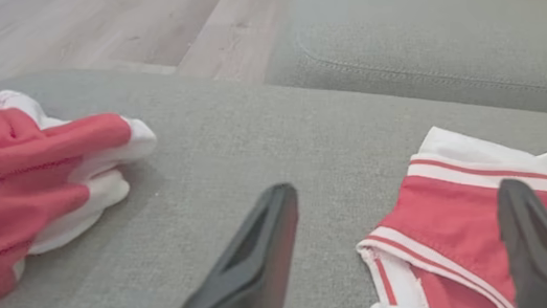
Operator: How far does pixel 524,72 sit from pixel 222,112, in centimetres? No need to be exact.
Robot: 39 cm or so.
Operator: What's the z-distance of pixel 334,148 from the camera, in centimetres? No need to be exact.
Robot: Around 36 cm.
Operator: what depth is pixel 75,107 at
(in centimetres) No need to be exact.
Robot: Depth: 41 cm.
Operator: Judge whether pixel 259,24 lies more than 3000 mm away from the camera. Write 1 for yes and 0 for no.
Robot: 0
